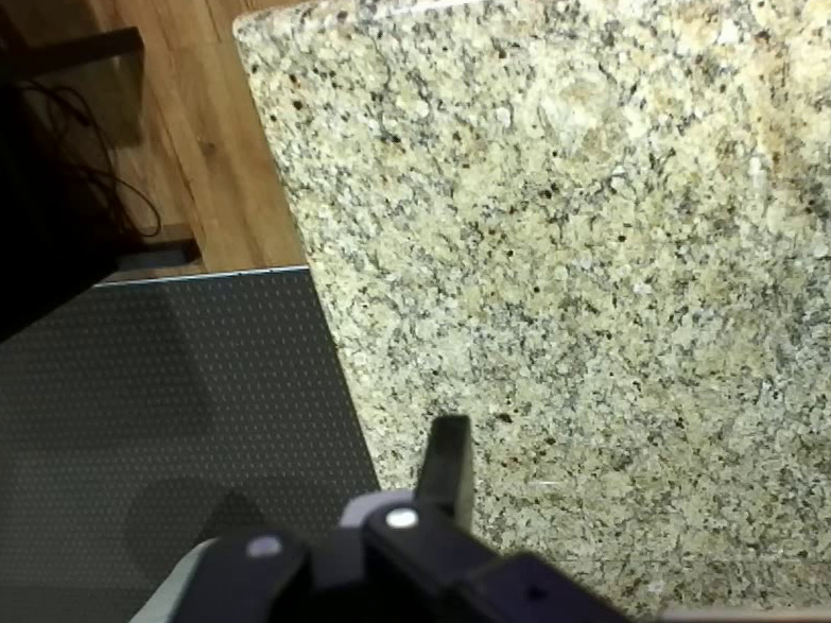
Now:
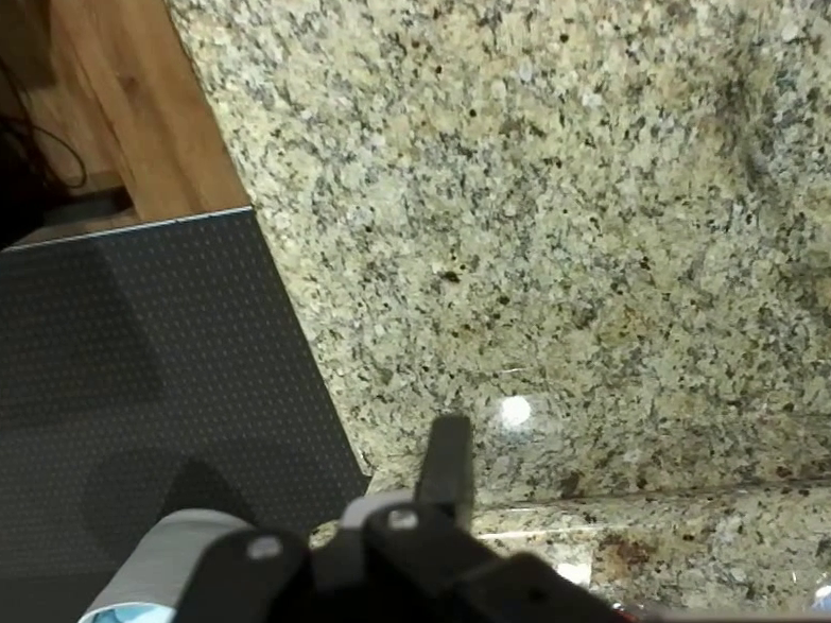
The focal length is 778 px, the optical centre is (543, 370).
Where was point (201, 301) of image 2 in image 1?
[255, 348]
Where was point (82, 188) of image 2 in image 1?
[155, 237]
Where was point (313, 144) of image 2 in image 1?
[393, 299]
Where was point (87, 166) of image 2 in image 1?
[162, 218]
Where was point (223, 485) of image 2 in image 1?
[259, 518]
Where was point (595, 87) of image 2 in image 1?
[645, 276]
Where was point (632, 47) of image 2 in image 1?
[679, 247]
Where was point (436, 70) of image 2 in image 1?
[507, 251]
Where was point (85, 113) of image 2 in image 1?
[165, 171]
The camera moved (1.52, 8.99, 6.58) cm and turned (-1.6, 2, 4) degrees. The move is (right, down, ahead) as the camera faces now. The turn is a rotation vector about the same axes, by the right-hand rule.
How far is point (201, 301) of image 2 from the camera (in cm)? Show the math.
Same point in image 1: (255, 348)
Lens distortion: small
With the camera's turn undone = (255, 348) rotated by (1.6, -2, -4) degrees = (222, 347)
Shift in y = 347 − 301 = 46 px
Pixels from centre = 347 − 370 = -23 px
Depth = (focal length × move down − pixels from centre × move ahead) ÷ shift = (778 × 8.99 − (-23) × 6.58) ÷ 46 = (6994.22 − (-151.34)) ÷ 46 = 7145.56 ÷ 46 = 155.3 cm
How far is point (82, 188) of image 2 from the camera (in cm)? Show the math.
Same point in image 1: (155, 237)
Lens distortion: small
With the camera's turn undone = (155, 237) rotated by (1.6, -2, -4) degrees = (109, 241)
Shift in y = 241 − 188 = 53 px
Pixels from centre = 241 − 370 = -129 px
Depth = (focal length × move down − pixels from centre × move ahead) ÷ shift = (778 × 8.99 − (-129) × 6.58) ÷ 53 = (6994.22 − (-848.82)) ÷ 53 = 7843.04 ÷ 53 = 148.0 cm
